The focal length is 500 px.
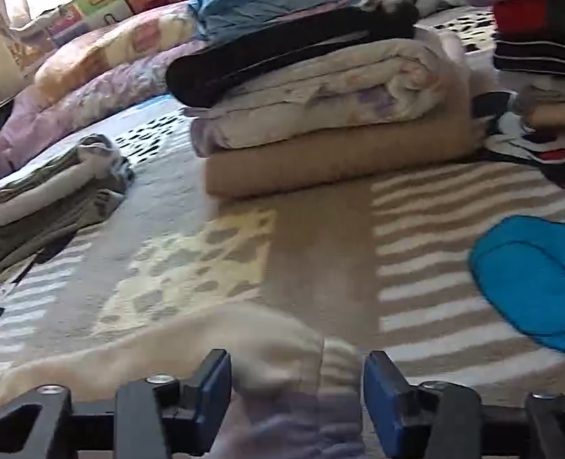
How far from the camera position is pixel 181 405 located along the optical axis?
0.095 meters

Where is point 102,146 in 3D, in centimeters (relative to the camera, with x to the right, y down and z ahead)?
(-22.1, -10.3, 58.7)

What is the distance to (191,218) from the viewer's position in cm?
47.5

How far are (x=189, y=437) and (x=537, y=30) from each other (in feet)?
1.198

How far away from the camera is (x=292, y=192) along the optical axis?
0.442 m

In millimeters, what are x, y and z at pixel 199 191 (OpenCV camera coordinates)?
(-87, -40, 524)

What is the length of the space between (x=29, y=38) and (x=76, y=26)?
195 millimetres

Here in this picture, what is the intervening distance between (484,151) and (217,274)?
0.228 meters

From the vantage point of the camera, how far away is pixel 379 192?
1.262 ft

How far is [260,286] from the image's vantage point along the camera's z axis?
0.337 meters

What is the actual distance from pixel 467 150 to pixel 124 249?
1.068 ft

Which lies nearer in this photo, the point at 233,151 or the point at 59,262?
the point at 233,151

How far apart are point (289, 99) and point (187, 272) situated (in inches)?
6.46

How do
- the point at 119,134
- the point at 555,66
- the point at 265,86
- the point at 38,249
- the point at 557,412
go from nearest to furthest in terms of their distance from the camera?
1. the point at 557,412
2. the point at 555,66
3. the point at 265,86
4. the point at 38,249
5. the point at 119,134

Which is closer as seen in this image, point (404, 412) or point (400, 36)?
point (404, 412)

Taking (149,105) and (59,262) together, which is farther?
(149,105)

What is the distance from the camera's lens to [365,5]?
14.49 inches

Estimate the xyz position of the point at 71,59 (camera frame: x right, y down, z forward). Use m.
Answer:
(-0.664, -0.535, 1.426)

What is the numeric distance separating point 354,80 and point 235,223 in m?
0.156

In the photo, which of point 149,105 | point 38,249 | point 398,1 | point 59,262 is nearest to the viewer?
point 398,1

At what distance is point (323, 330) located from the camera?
10.77 inches

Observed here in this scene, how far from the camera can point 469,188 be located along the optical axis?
34.0cm

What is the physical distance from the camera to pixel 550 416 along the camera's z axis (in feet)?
0.245
